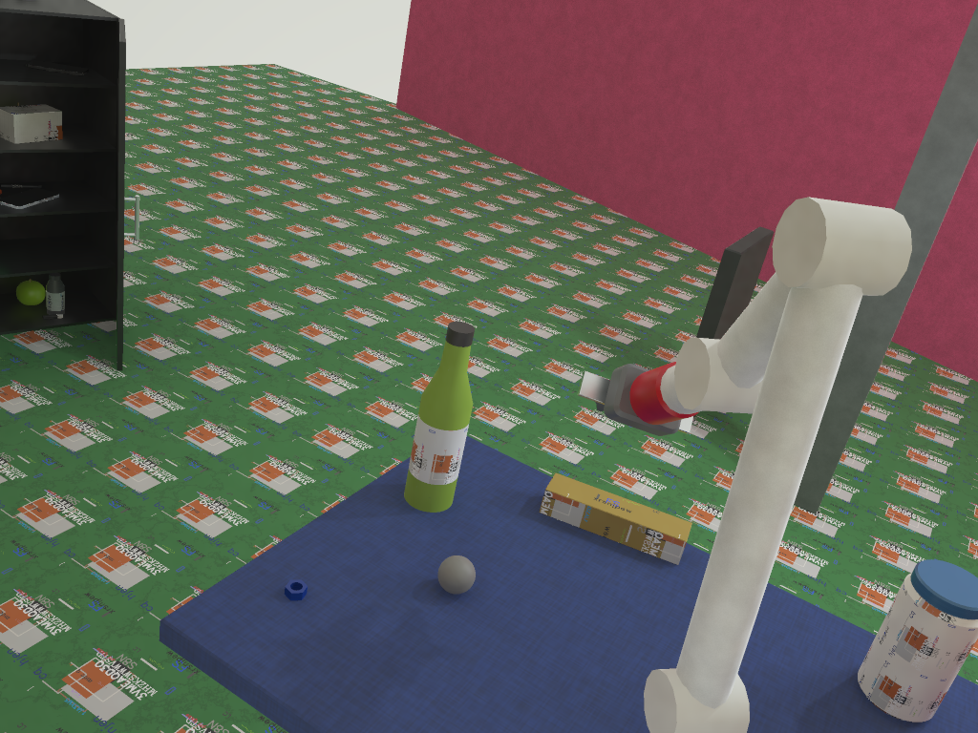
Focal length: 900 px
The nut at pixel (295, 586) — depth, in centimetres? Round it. roughly 91 cm
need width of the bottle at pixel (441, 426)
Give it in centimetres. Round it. roughly 6 cm
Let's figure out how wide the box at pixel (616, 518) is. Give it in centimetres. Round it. roughly 5 cm
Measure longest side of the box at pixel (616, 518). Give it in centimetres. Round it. roughly 18 cm
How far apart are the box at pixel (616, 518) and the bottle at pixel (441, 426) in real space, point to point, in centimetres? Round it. roughly 24 cm
